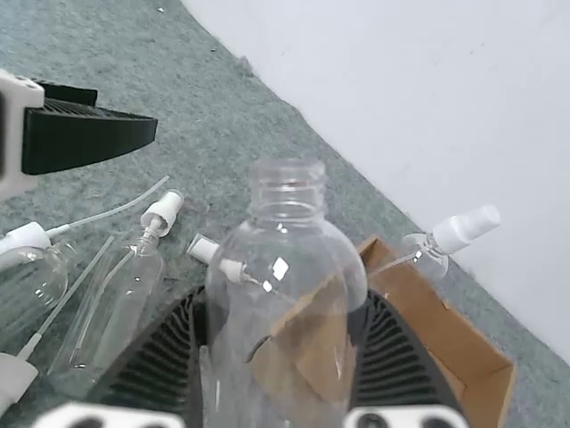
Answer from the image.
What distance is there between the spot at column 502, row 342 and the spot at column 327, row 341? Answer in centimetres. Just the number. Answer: 37.5
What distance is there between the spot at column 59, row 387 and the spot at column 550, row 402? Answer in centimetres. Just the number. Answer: 41.5
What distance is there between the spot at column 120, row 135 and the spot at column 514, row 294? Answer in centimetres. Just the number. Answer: 43.6
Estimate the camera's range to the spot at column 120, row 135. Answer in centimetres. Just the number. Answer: 17.8
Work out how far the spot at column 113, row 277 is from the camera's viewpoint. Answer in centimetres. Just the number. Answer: 28.0
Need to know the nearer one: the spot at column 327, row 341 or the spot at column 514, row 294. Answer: spot at column 327, row 341
